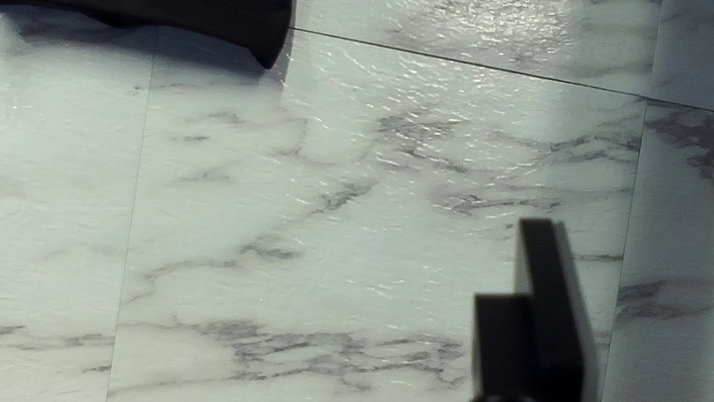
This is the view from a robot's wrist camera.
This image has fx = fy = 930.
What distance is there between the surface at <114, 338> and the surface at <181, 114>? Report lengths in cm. 13.1
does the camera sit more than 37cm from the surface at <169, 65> yes
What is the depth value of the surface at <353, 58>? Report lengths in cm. 55.2
